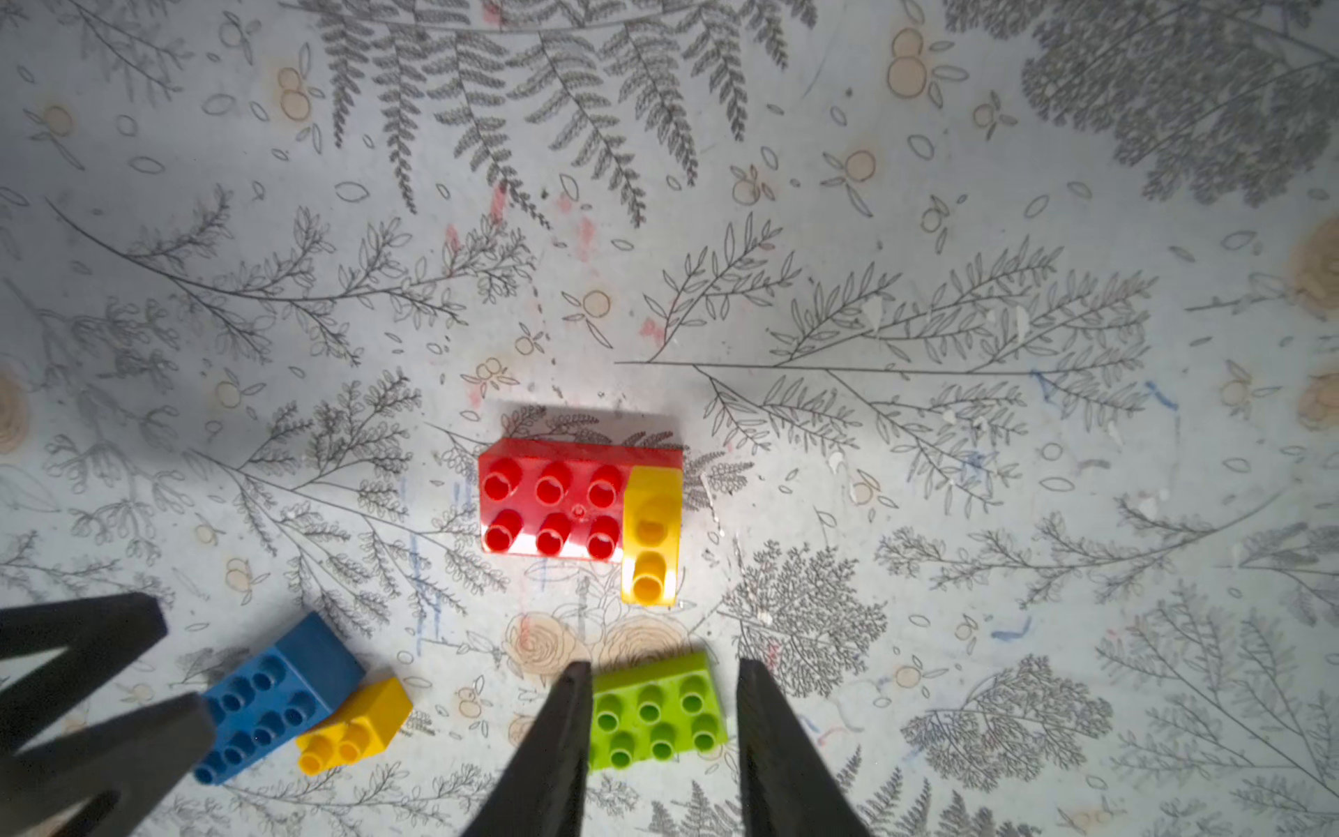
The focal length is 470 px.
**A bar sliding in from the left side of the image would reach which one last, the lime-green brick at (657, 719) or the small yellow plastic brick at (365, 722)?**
the lime-green brick

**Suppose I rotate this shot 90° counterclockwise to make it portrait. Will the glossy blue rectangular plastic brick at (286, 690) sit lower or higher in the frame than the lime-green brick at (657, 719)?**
lower

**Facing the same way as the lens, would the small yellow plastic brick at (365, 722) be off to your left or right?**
left

